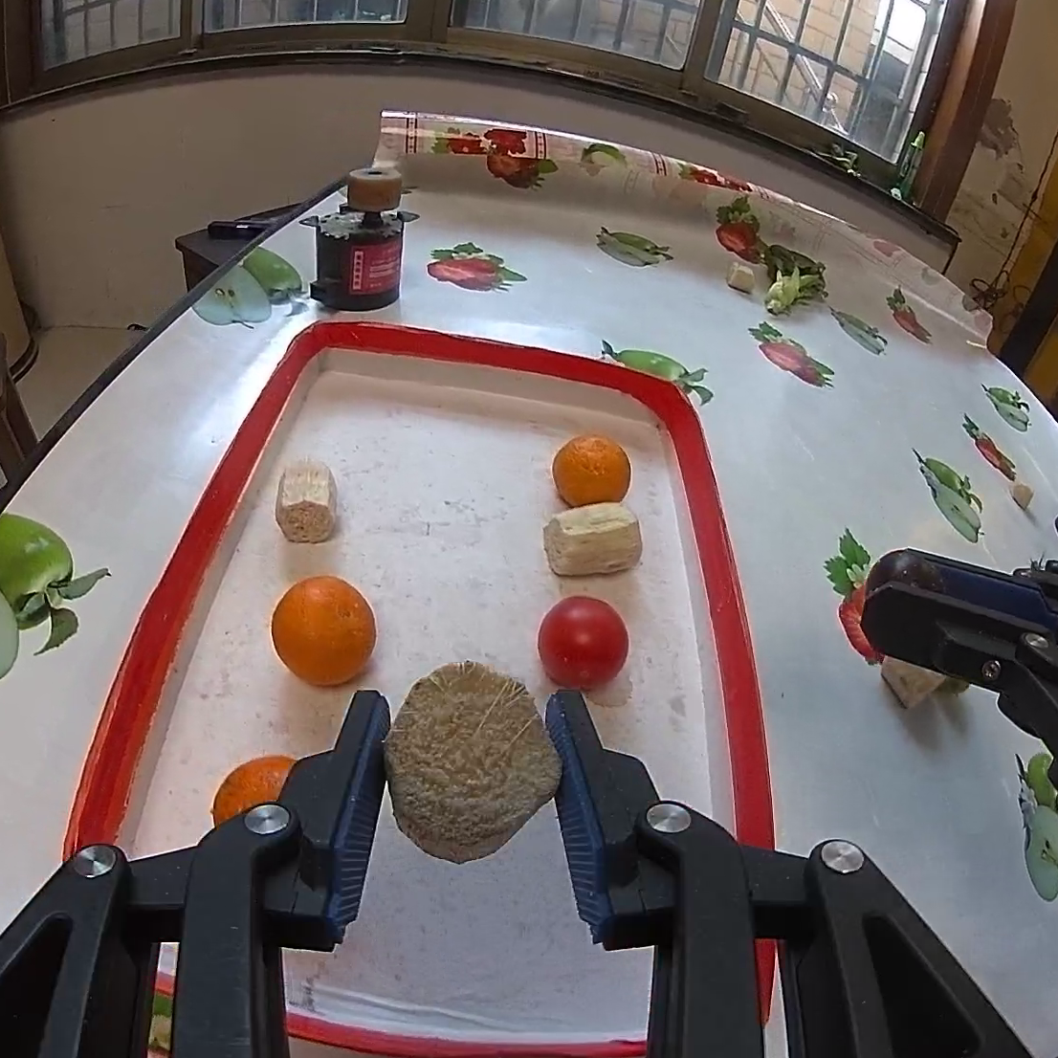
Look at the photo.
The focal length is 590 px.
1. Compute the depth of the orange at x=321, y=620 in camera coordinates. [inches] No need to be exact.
Estimated at 7 inches.
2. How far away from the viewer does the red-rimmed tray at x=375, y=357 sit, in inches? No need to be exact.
Somewhere near 12 inches.
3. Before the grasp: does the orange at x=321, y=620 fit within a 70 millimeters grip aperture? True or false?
true
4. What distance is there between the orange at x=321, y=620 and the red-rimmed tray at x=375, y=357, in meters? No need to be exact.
Roughly 0.18 meters in a straight line.
